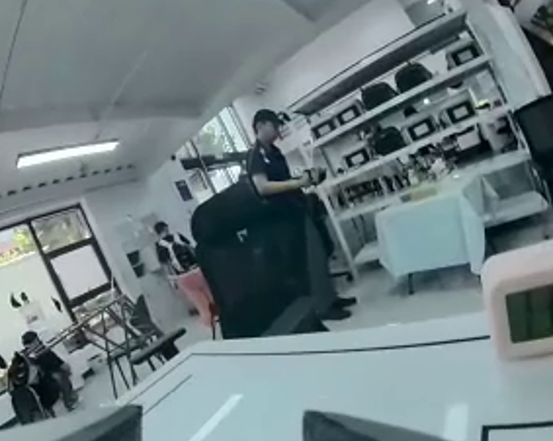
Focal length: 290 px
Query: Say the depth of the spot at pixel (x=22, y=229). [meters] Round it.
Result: The distance from the camera to the spot at pixel (x=22, y=229) is 3.5 m.
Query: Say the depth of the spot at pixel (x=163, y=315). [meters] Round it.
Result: The distance from the camera to the spot at pixel (x=163, y=315) is 4.3 m.
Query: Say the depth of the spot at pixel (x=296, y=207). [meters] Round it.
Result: The distance from the camera to the spot at pixel (x=296, y=207) is 1.0 m.
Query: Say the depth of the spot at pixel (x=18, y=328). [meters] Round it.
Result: The distance from the camera to the spot at pixel (x=18, y=328) is 3.0 m.
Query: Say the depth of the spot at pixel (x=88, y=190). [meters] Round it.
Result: The distance from the camera to the spot at pixel (x=88, y=190) is 4.2 m.
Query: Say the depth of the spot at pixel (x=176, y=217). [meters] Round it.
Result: The distance from the camera to the spot at pixel (x=176, y=217) is 5.0 m.
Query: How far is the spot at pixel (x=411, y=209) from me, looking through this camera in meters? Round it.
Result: The estimated depth of the spot at pixel (x=411, y=209) from the camera is 1.9 m.
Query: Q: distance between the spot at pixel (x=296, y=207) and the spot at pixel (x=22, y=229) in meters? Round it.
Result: The spot at pixel (x=22, y=229) lies at a distance from the spot at pixel (x=296, y=207) of about 4.6 m.
